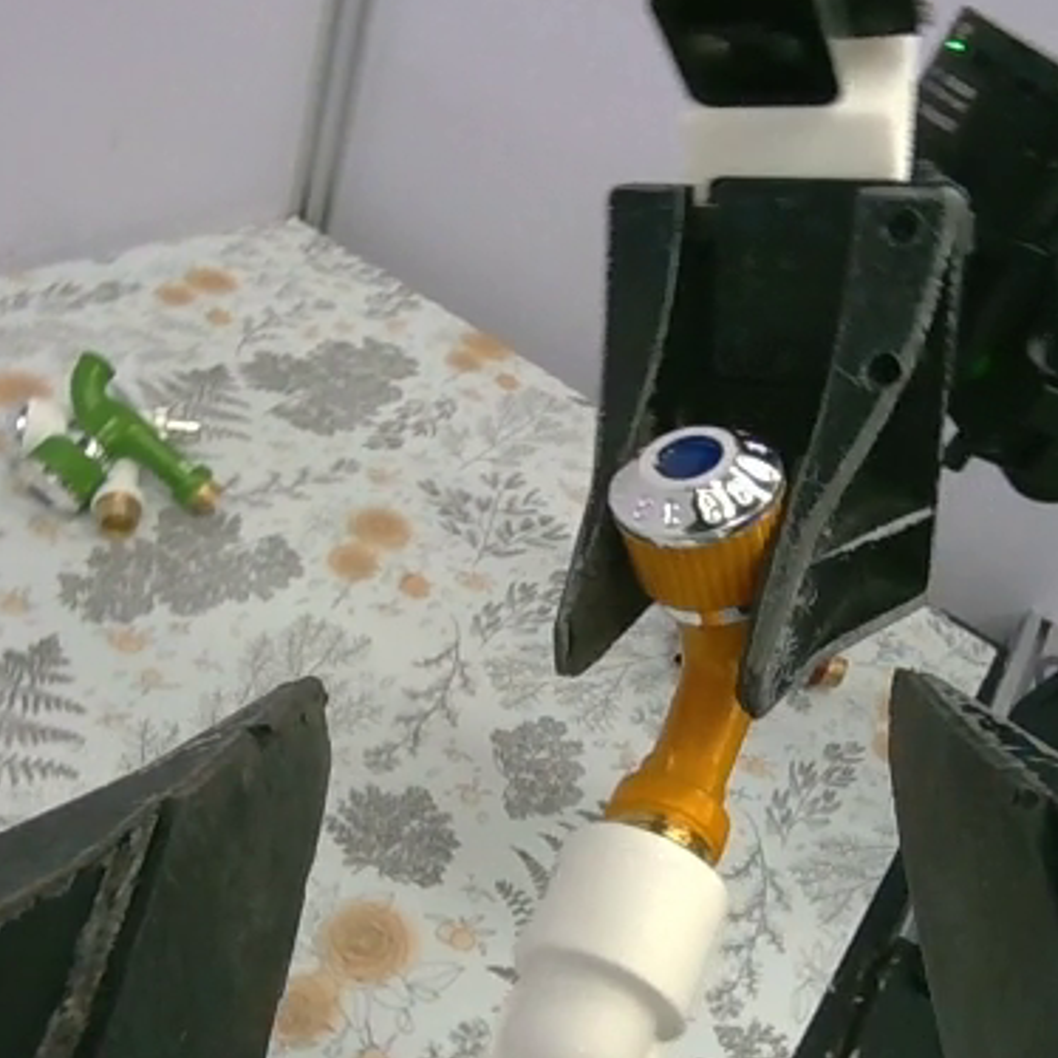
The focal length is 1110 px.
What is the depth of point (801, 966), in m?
0.54
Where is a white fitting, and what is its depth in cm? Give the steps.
Position in the image: (620, 940)
Edges: (515, 966), (668, 1040)
Size in pixels = sqrt((668 - 515)^2 + (1040 - 966)^2) = 170 px
Actual size: about 3.3 cm
Depth = focal length * actual size / size in pixels = 1110 * 3.3 / 170 = 21.5 cm
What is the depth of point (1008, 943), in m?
0.10
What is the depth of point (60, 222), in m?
0.80
